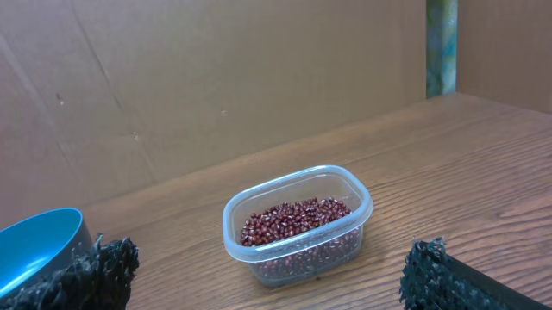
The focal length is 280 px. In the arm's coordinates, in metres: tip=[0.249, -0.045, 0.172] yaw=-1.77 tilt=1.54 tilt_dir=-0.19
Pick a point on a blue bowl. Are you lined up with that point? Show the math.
Blue bowl: pixel (39, 241)
Spot straight below the gripper: below the picture
Offset right in the picture ≈ -0.359 m
Offset up in the picture ≈ 0.210 m
Picture right, in the arm's axes = (cos(yaw), sin(yaw)) = (cos(-1.77), sin(-1.77)) = (-0.198, -0.980)
Picture up, in the arm's axes = (-sin(yaw), cos(yaw)) = (0.980, -0.198)
Move = offset right × picture right + offset up × picture up = -0.359 × (-0.198, -0.980) + 0.210 × (0.980, -0.198) = (0.277, 0.310) m
Target = tip + move = (0.249, -0.045) + (0.277, 0.310) = (0.526, 0.265) m
Distance to move = √(0.277² + 0.310²) = 0.416 m
Lined up (within 0.02 m)? 0.416 ≥ 0.02, so no
